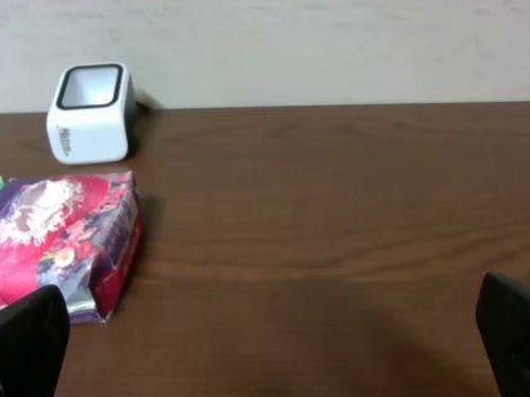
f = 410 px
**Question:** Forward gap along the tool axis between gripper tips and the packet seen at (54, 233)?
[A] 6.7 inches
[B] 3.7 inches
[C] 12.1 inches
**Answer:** A

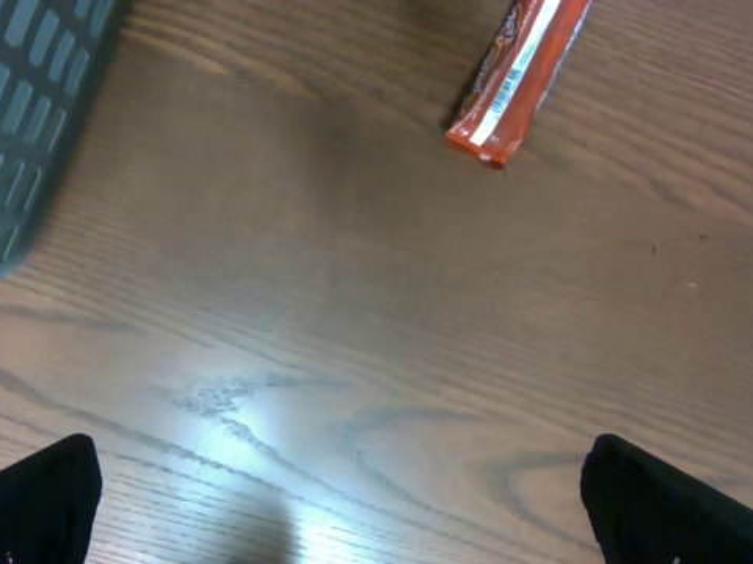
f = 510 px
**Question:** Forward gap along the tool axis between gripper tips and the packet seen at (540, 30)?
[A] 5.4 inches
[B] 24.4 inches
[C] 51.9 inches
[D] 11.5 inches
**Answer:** D

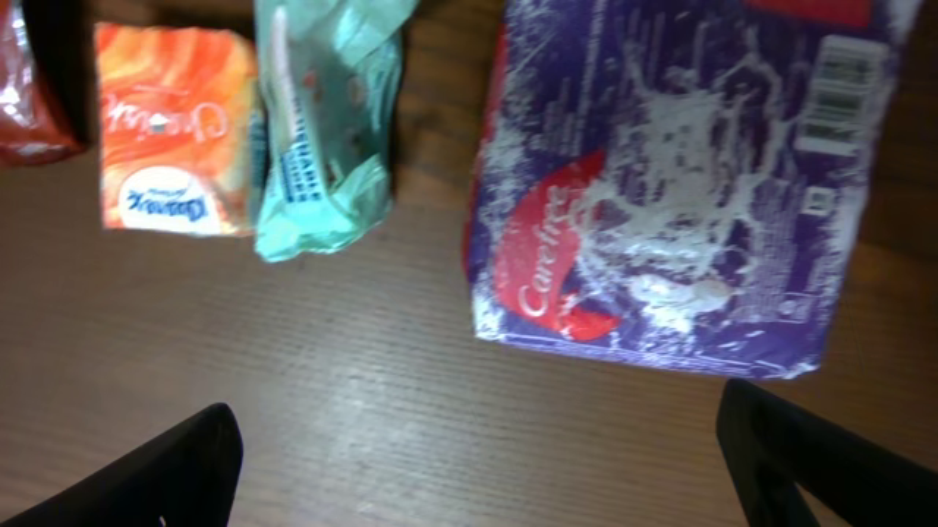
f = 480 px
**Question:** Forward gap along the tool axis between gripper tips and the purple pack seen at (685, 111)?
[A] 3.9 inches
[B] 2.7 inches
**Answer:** B

